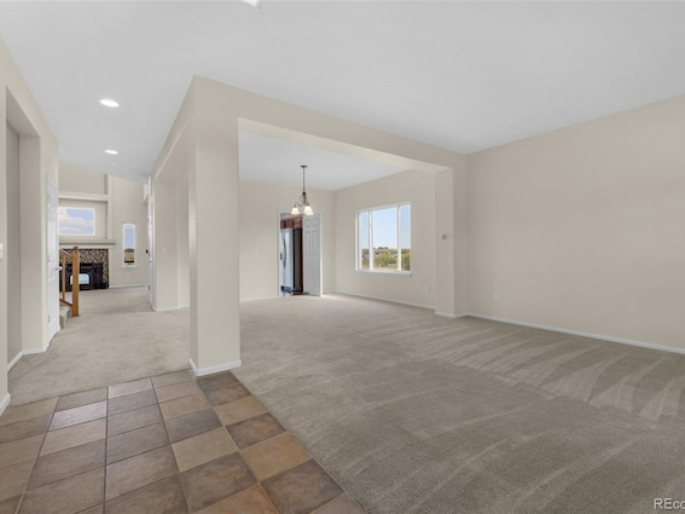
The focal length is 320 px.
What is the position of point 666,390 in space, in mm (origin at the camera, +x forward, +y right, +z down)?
(2560, 2597, 1066)

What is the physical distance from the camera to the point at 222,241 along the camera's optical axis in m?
3.01

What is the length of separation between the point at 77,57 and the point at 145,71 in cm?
49

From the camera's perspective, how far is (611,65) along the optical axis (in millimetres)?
2865

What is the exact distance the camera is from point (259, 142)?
4.78m

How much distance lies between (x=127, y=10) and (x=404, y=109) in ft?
8.63

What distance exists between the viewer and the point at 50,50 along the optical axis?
8.55 feet

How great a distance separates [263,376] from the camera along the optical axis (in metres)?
2.88

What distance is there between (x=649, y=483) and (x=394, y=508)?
49.7 inches

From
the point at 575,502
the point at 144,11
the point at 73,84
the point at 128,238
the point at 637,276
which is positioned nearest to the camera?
the point at 575,502

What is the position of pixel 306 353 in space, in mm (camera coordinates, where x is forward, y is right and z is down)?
(3510, -392, 1051)

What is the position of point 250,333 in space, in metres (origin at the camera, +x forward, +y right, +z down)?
(4.39, -1.24, 1.03)

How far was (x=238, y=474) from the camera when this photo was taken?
1.64 m

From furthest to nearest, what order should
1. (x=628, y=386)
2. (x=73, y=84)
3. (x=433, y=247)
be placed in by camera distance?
1. (x=433, y=247)
2. (x=73, y=84)
3. (x=628, y=386)

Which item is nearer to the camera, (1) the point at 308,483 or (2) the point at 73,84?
(1) the point at 308,483

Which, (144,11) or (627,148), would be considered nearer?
(144,11)

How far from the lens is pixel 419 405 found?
2.33 m

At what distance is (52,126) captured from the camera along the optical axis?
4142mm

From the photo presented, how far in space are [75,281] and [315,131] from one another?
4996 millimetres

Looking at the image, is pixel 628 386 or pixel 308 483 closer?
pixel 308 483

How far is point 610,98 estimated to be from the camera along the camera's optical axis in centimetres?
347

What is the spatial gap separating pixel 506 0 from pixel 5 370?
4381mm

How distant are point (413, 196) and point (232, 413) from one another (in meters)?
5.39
